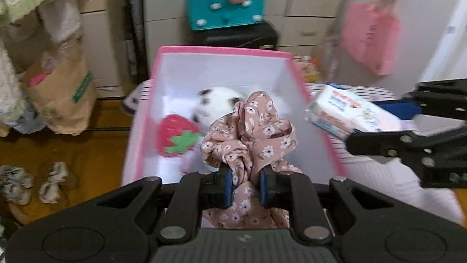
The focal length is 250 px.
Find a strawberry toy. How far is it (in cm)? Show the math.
Position in the image: (175, 140)
Edges: (164, 156), (186, 118)
Apparent size = sqrt((186 - 164)^2 + (156 - 118)^2) = 44 px
Real size: about 6.1 cm
Depth = focal length * real size / apparent size = 250 * 6.1 / 44 = 34.7 cm
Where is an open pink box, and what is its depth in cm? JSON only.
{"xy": [223, 54], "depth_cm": 36.9}
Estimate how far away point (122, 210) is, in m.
0.066
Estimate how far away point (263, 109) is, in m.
0.154
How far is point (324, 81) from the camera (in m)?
1.381
